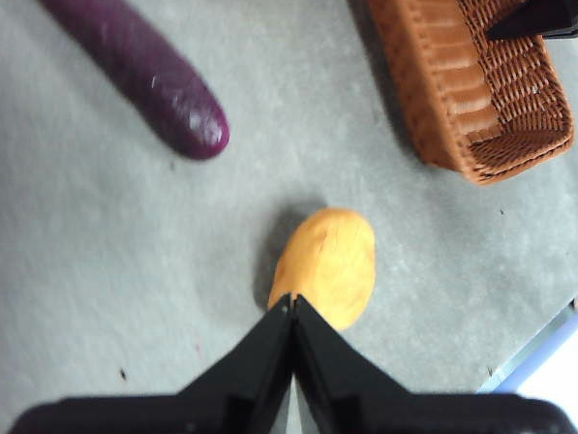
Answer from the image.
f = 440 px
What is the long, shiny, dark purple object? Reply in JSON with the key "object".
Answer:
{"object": "eggplant"}
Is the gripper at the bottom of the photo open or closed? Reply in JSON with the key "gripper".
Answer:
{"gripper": "closed"}
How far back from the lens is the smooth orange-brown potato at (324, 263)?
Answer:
Its depth is about 259 mm.
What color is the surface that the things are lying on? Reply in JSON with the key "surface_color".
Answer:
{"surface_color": "grey"}
